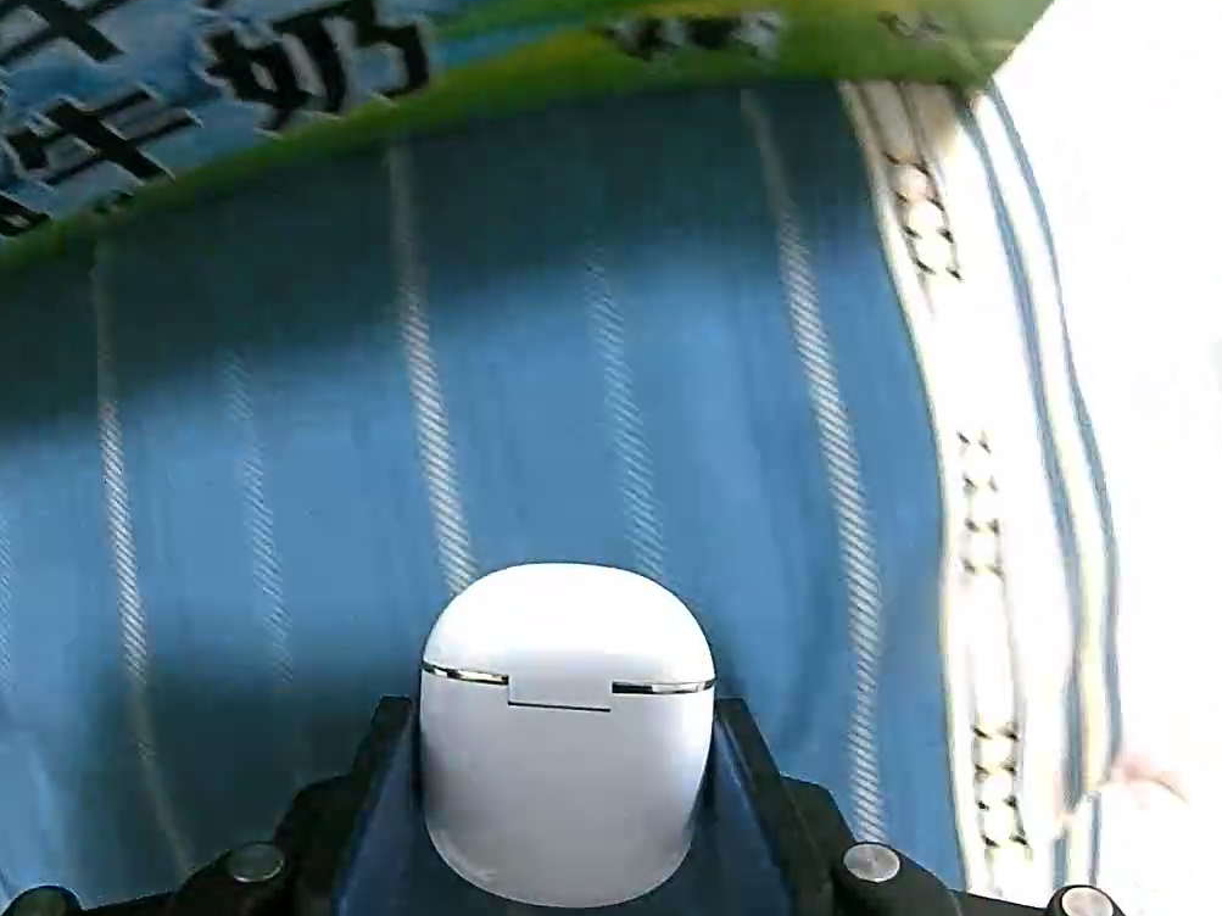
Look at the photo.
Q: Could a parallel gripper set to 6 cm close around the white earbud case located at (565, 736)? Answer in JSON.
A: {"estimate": true}
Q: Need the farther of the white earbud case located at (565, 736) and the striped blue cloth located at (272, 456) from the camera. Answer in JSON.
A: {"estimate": "striped blue cloth"}
